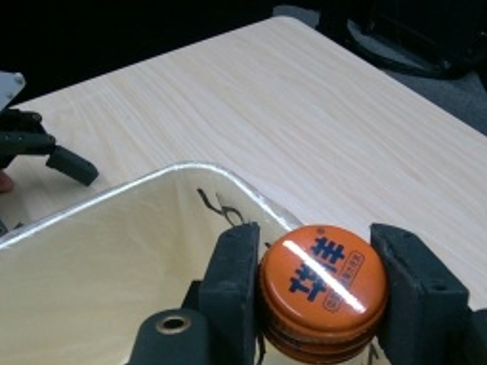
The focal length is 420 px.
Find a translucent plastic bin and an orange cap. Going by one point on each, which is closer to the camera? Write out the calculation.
Translucent plastic bin: at (35, 310), depth ~ 19.2 cm
Orange cap: at (321, 272), depth ~ 8.6 cm
Comparison: 8.6 < 19.2
Closer: orange cap
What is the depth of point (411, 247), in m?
0.090
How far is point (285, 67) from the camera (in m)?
0.513
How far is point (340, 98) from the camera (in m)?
0.480
